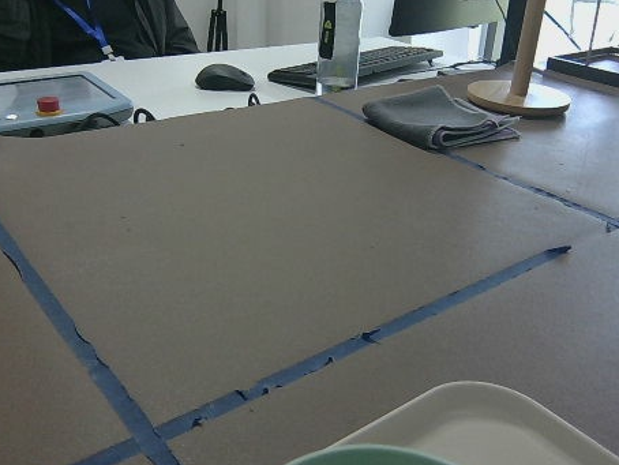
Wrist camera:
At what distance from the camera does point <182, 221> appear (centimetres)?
around 46.3 cm
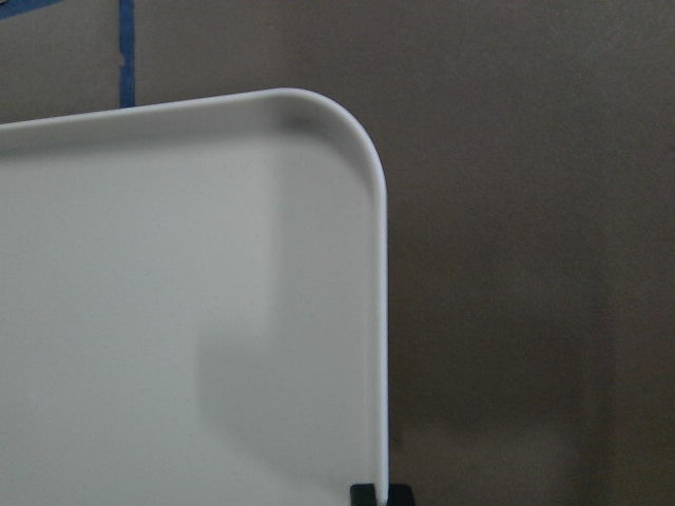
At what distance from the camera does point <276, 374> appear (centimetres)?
around 18.4 cm
